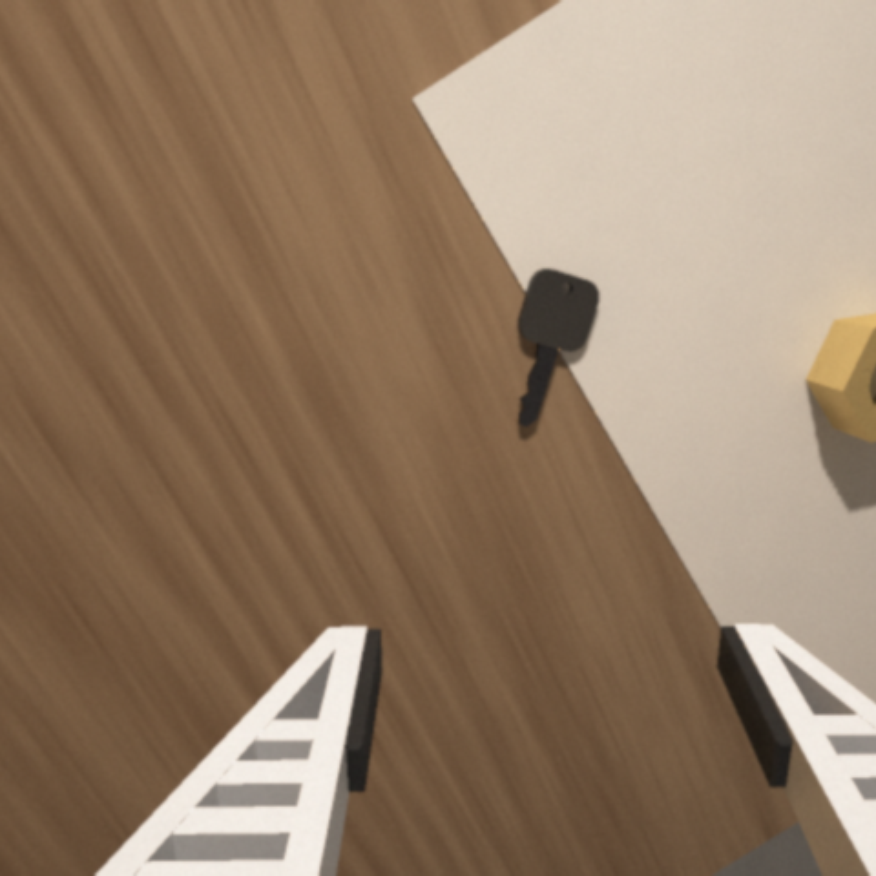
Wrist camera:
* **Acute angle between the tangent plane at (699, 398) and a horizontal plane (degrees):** 0
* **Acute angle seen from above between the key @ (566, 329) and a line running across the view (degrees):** 73
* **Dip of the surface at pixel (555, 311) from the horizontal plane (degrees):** 0
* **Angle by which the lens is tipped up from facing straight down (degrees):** 19
